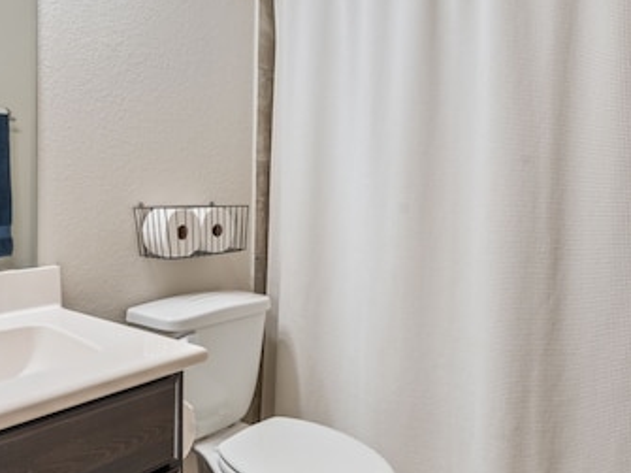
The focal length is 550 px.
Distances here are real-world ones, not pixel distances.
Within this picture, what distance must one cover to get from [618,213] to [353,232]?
688mm

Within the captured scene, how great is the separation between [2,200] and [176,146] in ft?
1.69

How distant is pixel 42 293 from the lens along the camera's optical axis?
4.09 ft

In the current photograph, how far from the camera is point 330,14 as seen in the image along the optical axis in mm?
1743

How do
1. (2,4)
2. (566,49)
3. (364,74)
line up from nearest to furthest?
(2,4) → (566,49) → (364,74)

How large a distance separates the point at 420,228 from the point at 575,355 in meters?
0.49

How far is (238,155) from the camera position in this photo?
70.7 inches

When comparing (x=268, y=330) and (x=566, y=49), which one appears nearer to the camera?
(x=566, y=49)

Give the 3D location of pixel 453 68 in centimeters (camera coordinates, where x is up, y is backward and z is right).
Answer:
(46, -154, 37)

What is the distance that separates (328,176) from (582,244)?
732 millimetres

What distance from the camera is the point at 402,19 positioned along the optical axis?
1.58 m

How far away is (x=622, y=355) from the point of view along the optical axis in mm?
1367

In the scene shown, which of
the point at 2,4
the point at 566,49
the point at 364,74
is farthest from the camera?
the point at 364,74

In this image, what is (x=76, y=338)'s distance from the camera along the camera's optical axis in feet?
3.46

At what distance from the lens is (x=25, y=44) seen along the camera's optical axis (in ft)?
3.95

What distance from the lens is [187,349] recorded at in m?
0.99

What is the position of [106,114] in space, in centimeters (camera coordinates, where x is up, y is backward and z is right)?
(32, -137, -54)

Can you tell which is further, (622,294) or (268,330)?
(268,330)

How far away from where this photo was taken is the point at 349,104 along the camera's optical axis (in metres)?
1.71

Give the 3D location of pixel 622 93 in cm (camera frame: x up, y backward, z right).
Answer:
(33, -132, 69)

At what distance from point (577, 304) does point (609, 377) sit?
7.0 inches

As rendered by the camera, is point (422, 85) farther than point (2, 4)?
Yes

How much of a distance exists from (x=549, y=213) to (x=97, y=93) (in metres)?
1.16
